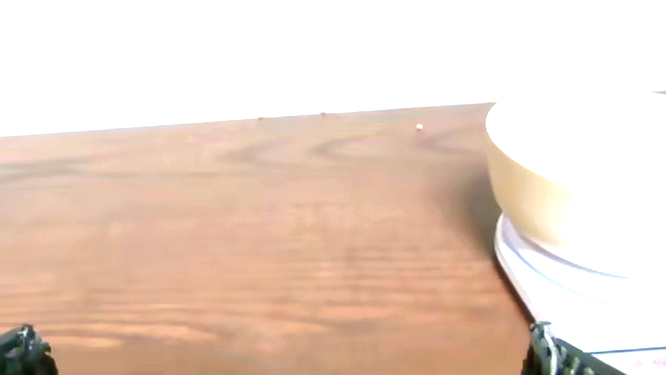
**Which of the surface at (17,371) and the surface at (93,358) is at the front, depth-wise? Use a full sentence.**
Of the two, the surface at (17,371) and the surface at (93,358), the one nearest the camera is the surface at (17,371).

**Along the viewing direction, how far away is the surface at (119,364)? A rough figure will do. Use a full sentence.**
Measured from the camera, the surface at (119,364) is 0.29 metres away.

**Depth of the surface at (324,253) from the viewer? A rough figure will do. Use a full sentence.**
The range from the camera to the surface at (324,253) is 0.39 metres.

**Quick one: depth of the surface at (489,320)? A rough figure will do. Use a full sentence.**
The surface at (489,320) has a depth from the camera of 0.33 metres.

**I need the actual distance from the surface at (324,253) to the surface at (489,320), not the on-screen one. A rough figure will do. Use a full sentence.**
The segment joining the surface at (324,253) and the surface at (489,320) has a length of 0.13 metres.

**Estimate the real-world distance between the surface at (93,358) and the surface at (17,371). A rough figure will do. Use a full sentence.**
Measured in 3D, the distance from the surface at (93,358) to the surface at (17,371) is 0.25 metres.

